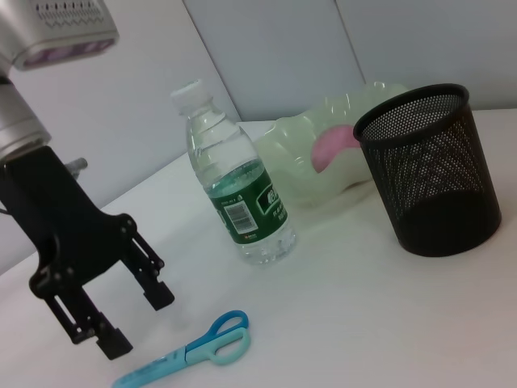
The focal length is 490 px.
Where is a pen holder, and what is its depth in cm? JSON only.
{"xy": [418, 139], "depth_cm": 32.5}
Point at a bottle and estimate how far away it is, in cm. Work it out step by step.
Position in the image: (232, 175)
Edge pixels: (187, 85), (274, 260)
Span in the image = √((274 − 187)² + (260 − 85)²) = 195 px
Real span ≈ 17.9 cm
Distance = focal length × real span / span in the image = 490 × 17.9 / 195 = 45.0 cm
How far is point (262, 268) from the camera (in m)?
0.47
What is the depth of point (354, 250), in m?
0.42
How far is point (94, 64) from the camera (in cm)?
86.2
